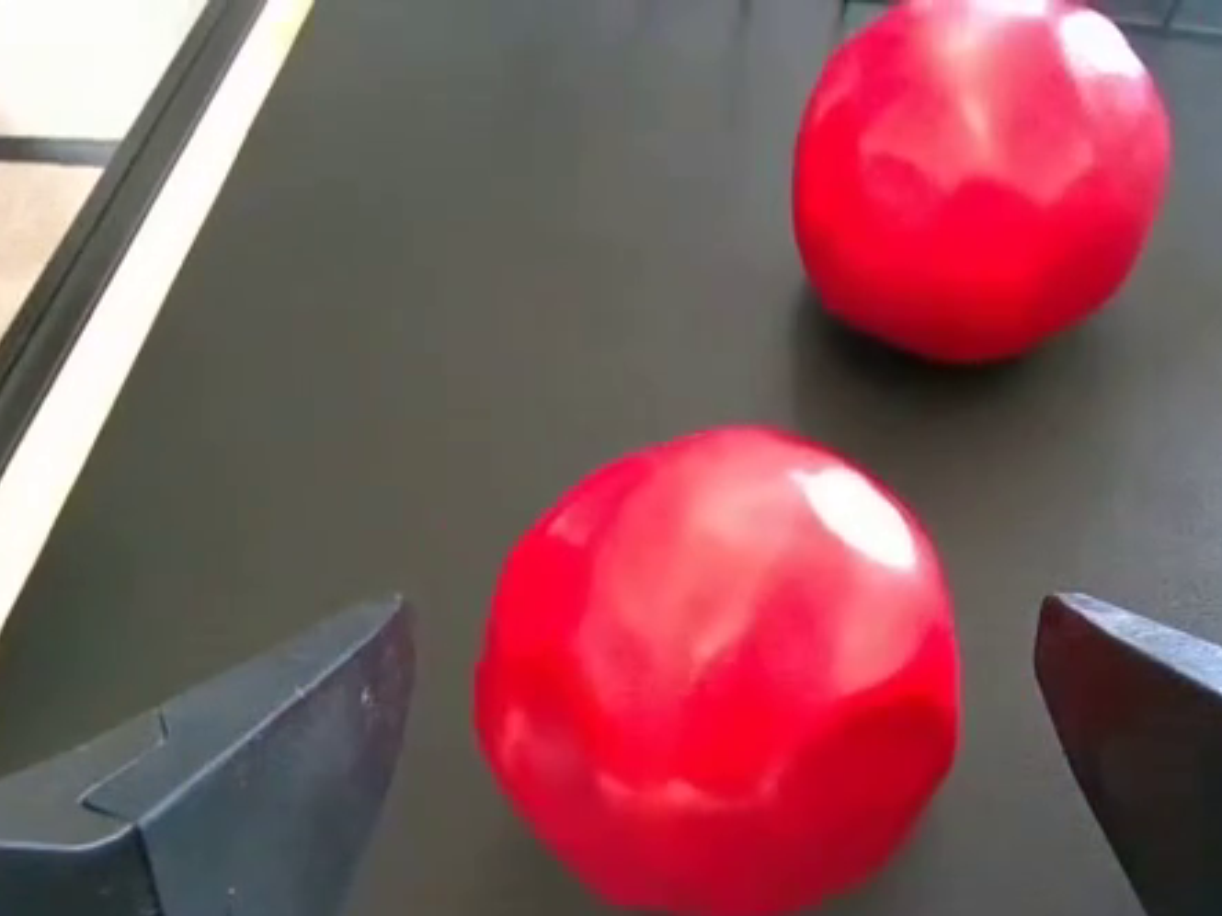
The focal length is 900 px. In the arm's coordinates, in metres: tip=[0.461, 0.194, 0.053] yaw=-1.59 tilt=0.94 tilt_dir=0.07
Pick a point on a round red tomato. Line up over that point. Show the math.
Round red tomato: pixel (983, 139)
Going straight down, the gripper lands at: (755, 652)
Error right in the image ≈ 0.042 m
Error up in the image ≈ 0.090 m
Image right, in the arm's axes = (cos(yaw), sin(yaw)) = (cos(-1.59), sin(-1.59)) = (-0.019, -1.000)
Image up, in the arm's axes = (-sin(yaw), cos(yaw)) = (1.000, -0.019)
Move = error right × image right + error up × image up = 0.042 × (-0.019, -1.000) + 0.090 × (1.000, -0.019) = (0.089, -0.044) m
Target = tip + move = (0.461, 0.194) + (0.089, -0.044) = (0.550, 0.150) m
Distance to move = √(0.089² + (-0.044)²) = 0.099 m
Lined up before moving (within 0.02 m)? 0.099 ≥ 0.02, so no
